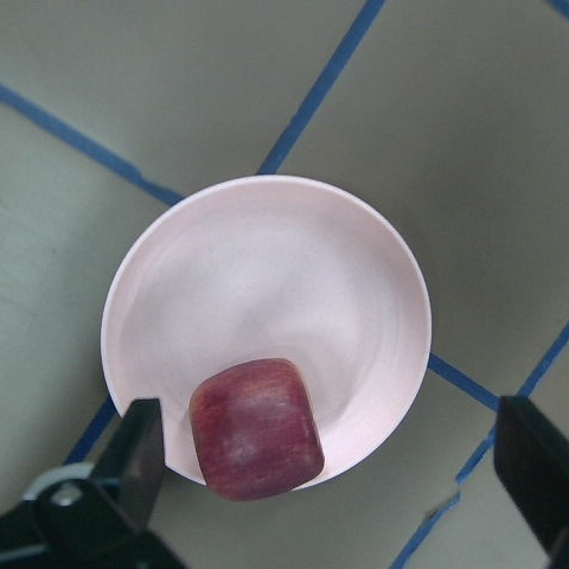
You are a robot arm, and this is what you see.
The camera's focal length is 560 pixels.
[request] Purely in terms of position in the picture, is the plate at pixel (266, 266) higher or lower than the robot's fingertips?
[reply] Higher
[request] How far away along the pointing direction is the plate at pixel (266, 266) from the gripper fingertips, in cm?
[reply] 19.0 cm
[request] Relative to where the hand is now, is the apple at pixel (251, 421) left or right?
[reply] Left
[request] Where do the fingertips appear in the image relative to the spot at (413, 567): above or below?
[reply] Above
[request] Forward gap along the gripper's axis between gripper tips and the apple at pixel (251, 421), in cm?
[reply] 11.9 cm
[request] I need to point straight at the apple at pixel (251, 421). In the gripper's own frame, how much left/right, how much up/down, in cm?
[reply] 3.2 cm left, then 6.0 cm down
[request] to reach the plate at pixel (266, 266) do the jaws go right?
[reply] No
